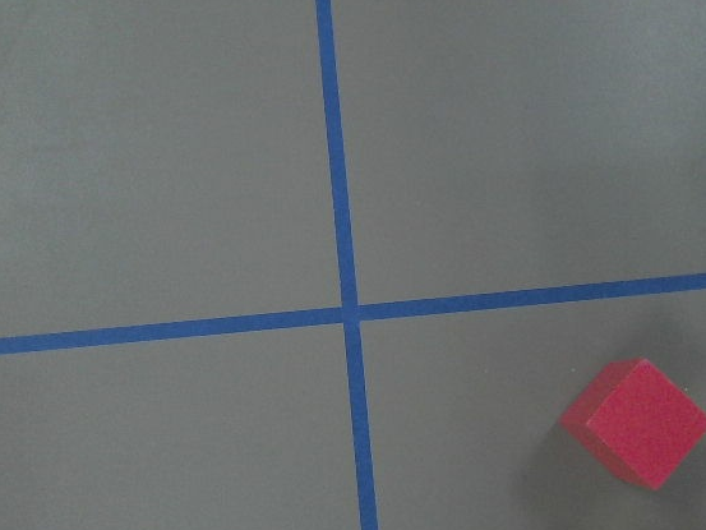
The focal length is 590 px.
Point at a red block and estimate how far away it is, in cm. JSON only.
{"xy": [635, 422], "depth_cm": 31.3}
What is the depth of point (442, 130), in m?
0.385
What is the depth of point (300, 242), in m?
0.374
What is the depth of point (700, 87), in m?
0.391
